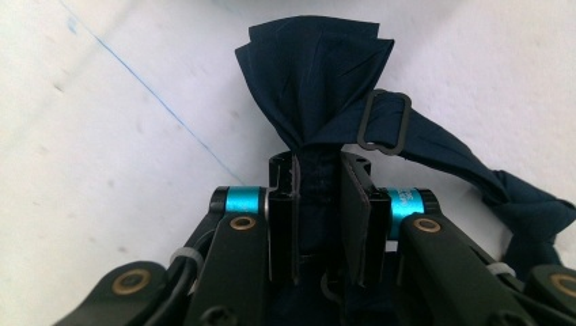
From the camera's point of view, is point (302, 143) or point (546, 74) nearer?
point (302, 143)

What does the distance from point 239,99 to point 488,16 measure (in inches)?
4.36

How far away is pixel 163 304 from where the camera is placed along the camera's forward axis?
0.05 metres

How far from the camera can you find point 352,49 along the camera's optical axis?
92mm

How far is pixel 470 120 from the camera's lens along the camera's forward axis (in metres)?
0.12

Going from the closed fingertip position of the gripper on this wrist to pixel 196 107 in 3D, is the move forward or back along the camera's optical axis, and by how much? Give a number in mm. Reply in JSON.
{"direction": "forward", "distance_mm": 24}

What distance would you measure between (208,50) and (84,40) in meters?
0.07

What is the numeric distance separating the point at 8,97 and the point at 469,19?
8.98 inches

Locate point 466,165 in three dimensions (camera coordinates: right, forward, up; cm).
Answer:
(5.1, 8.4, -0.1)

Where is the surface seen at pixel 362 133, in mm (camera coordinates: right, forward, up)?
(22, 86, 9)

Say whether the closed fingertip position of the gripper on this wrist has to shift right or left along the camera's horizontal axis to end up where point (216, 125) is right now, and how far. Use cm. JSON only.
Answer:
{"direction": "left", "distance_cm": 4.2}

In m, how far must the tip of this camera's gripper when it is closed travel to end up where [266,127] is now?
0.04

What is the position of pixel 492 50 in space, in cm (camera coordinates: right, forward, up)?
(8.4, 12.0, 4.6)

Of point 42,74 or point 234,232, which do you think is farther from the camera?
point 42,74

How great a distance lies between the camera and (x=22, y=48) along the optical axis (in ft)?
0.52

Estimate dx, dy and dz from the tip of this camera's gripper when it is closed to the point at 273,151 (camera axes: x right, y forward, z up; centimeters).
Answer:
(-1.6, 1.5, 1.2)

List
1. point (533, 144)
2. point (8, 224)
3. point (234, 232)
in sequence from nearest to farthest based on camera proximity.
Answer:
1. point (234, 232)
2. point (533, 144)
3. point (8, 224)

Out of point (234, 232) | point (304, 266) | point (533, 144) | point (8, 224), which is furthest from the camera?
point (8, 224)

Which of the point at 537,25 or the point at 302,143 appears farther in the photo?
the point at 537,25

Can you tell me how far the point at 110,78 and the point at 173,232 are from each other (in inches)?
3.32

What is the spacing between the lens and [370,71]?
3.62 inches

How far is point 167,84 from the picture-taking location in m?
0.14

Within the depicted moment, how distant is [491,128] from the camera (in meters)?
0.12

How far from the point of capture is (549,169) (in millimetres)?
111

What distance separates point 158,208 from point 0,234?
0.09m

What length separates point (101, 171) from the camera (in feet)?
0.47

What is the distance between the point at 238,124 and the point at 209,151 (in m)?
0.02
